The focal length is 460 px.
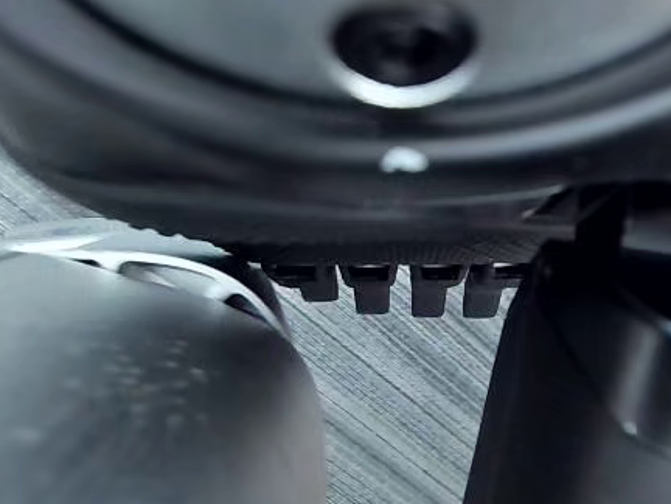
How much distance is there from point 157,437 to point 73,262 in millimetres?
50

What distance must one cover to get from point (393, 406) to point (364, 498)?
124mm

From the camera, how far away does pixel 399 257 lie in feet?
0.311

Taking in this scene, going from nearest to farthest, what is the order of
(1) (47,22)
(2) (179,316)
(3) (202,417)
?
(1) (47,22)
(3) (202,417)
(2) (179,316)

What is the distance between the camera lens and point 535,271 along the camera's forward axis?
2.40 inches

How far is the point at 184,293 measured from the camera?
0.103 m

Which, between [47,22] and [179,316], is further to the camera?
[179,316]

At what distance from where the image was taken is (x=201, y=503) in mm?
61

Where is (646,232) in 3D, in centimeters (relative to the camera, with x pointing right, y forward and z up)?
(3.5, 4.9, 0.2)

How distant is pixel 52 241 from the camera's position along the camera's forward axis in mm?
120

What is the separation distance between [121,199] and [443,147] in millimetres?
43

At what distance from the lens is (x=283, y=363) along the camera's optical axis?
0.328 feet

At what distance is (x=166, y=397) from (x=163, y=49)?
0.158 ft

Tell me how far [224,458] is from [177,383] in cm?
1.5

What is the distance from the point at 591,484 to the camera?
43 mm

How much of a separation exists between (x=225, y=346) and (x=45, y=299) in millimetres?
29

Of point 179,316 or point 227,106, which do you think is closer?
point 227,106

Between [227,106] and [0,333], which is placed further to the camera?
[0,333]

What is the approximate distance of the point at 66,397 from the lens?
67 millimetres

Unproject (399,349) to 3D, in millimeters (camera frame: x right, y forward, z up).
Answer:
(88, 616, -133)

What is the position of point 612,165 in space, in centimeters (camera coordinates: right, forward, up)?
(3.1, 4.9, 1.0)

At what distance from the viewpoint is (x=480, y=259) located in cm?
9.8

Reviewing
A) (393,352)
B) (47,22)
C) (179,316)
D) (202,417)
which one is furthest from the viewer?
(393,352)
